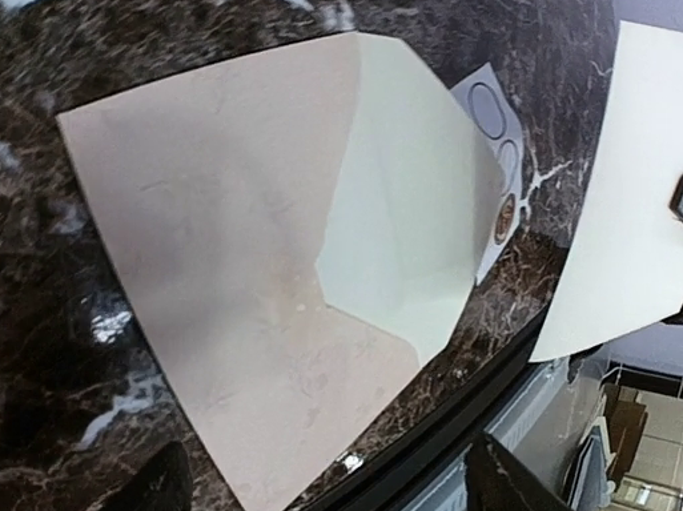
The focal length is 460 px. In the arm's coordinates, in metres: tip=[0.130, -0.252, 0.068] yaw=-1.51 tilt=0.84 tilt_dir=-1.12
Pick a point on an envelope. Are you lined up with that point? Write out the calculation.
Envelope: pixel (294, 198)
Where the gripper would land, going straight down: (203, 386)
Offset right in the image ≈ 0.039 m
Offset up in the image ≈ 0.054 m
Image right, in the arm's axes = (cos(yaw), sin(yaw)) = (cos(-1.51), sin(-1.51)) = (0.061, -0.998)
Image up, in the arm's axes = (-sin(yaw), cos(yaw)) = (0.998, 0.061)
Move = offset right · image right + offset up · image up = 0.039 · (0.061, -0.998) + 0.054 · (0.998, 0.061) = (0.056, -0.036) m
Goal = tip + move = (0.130, -0.252) + (0.056, -0.036) = (0.186, -0.288) m
Length of the move = √(0.056² + (-0.036)²) = 0.067 m
Lined up (within 0.02 m)? 0.067 ≥ 0.02, so no
